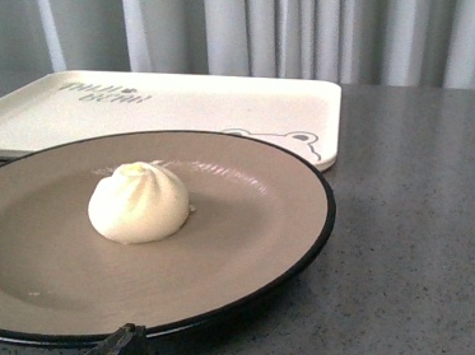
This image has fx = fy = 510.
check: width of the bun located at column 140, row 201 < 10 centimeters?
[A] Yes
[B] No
A
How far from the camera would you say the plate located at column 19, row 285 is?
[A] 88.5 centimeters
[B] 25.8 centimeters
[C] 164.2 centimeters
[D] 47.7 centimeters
B
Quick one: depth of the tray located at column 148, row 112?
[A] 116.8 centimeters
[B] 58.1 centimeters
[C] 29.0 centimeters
B
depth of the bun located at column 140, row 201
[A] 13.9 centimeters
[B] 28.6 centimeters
B
